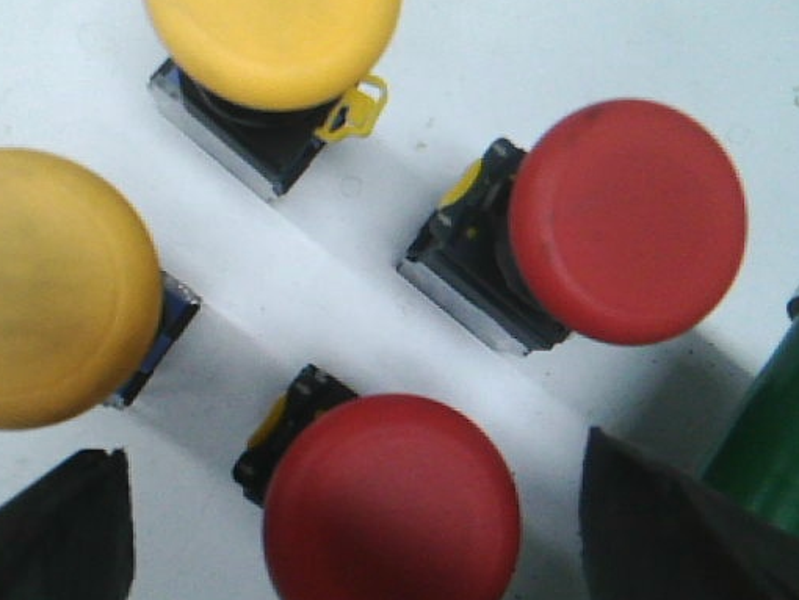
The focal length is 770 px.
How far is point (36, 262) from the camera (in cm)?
10.3
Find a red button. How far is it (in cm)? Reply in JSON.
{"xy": [394, 514], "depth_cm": 11.1}
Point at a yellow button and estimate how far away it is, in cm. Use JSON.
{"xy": [11, 284], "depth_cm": 10.2}
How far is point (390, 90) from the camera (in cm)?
19.1
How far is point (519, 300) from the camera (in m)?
0.152
